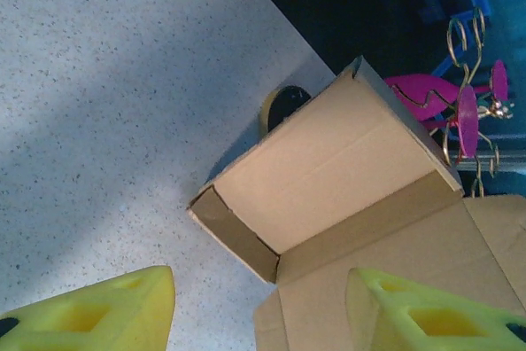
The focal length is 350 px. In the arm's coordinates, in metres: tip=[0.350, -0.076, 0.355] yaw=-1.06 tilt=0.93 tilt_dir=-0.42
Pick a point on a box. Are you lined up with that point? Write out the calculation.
Box: at (348, 188)
Spot straight below the gripper: (2, 201)
Error right in the image ≈ 0.324 m
Error up in the image ≈ 0.008 m
Image right, in the arm's axes = (cos(yaw), sin(yaw)) = (cos(-1.06), sin(-1.06)) = (0.489, -0.872)
Image up, in the arm's axes = (-sin(yaw), cos(yaw)) = (0.872, 0.489)
Move = error right × image right + error up × image up = 0.324 × (0.489, -0.872) + 0.008 × (0.872, 0.489) = (0.165, -0.279) m
Goal = tip + move = (0.350, -0.076) + (0.165, -0.279) = (0.515, -0.355) m
Distance to move = √(0.165² + (-0.279)²) = 0.324 m
Lined up (within 0.02 m)? 0.324 ≥ 0.02, so no
